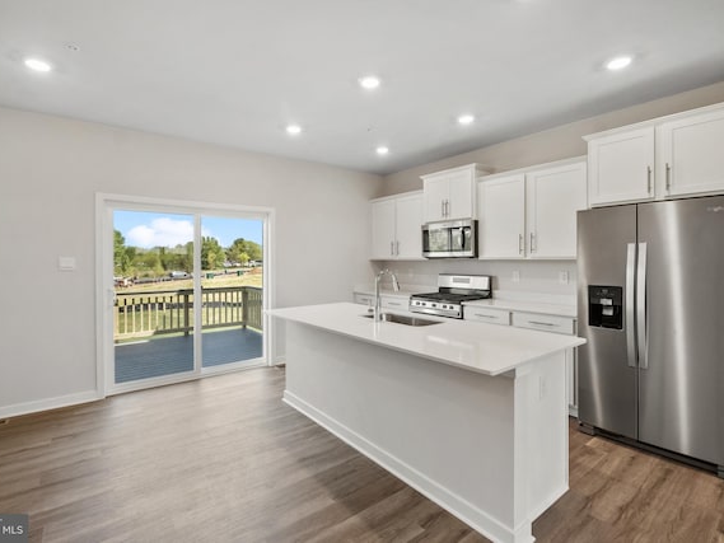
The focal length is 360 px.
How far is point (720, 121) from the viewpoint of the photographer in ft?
8.28

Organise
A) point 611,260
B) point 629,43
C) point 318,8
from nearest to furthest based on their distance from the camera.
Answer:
point 318,8 → point 629,43 → point 611,260

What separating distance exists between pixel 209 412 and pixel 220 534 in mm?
1614

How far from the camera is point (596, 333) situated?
2915 millimetres

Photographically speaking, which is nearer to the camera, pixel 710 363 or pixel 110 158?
pixel 710 363

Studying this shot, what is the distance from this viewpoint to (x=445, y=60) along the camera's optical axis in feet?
8.27

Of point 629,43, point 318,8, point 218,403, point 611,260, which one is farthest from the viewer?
point 218,403

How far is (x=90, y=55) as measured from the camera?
7.65ft

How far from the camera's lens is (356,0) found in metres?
1.91

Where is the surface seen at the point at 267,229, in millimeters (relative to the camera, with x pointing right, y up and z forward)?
(-1251, 553, 4764)

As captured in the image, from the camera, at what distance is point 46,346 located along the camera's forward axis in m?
3.29

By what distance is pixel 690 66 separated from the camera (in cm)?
266

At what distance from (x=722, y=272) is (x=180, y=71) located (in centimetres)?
385

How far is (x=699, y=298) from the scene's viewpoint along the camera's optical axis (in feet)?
8.11

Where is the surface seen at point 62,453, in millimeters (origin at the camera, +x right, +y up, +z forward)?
(-2170, -1319, 2553)

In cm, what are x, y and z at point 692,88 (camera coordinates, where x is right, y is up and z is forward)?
(261, 145, 300)

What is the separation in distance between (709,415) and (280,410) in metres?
3.14

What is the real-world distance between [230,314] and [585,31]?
14.5ft

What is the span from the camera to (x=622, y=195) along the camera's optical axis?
293cm

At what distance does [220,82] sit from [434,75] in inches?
63.4

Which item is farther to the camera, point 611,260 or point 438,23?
point 611,260

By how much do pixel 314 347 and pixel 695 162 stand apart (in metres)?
3.13
